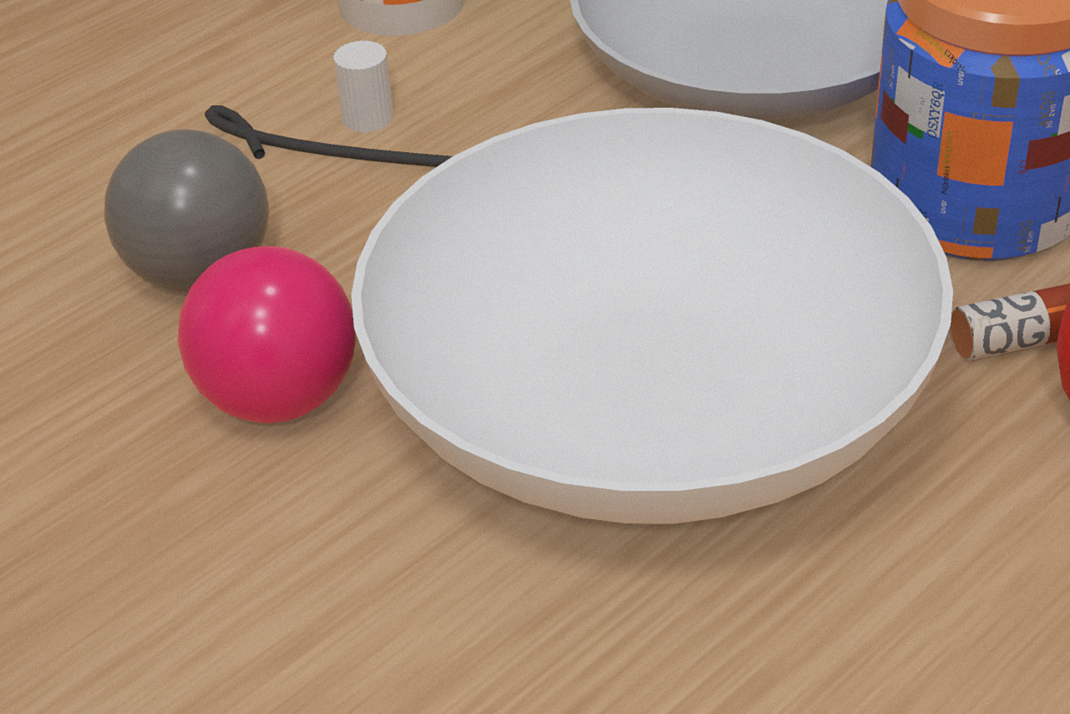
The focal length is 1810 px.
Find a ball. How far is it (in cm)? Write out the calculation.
Pixel: (183, 206)
Endpoints: (114, 248), (251, 162)
Apparent span = sqrt((251 - 114)**2 + (248 - 162)**2) = 162 px
Actual span ~ 5.5 cm
Depth = focal length * actual span / apparent span = 1810 * 5.5 / 162 = 61.5 cm
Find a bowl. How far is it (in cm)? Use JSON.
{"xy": [741, 52], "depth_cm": 73.8}
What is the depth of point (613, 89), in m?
0.729
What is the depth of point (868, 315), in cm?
59.0
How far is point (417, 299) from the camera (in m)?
0.597
